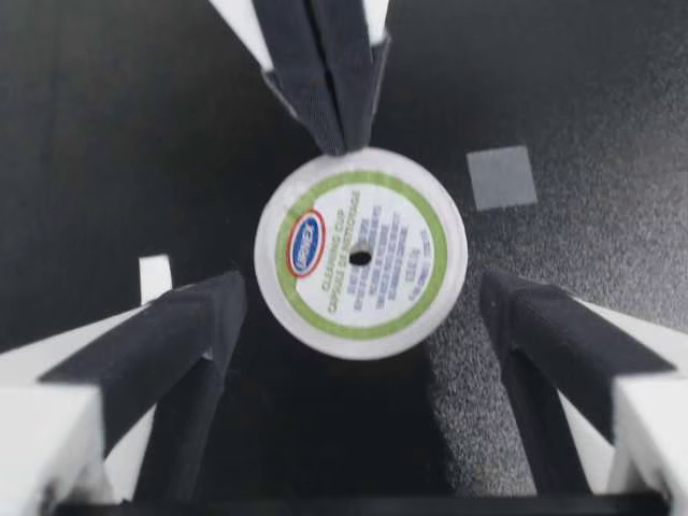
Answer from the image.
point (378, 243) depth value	17 centimeters
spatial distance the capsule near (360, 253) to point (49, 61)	12 centimeters
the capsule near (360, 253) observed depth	17 centimeters
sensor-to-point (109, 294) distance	19 centimeters
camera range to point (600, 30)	21 centimeters
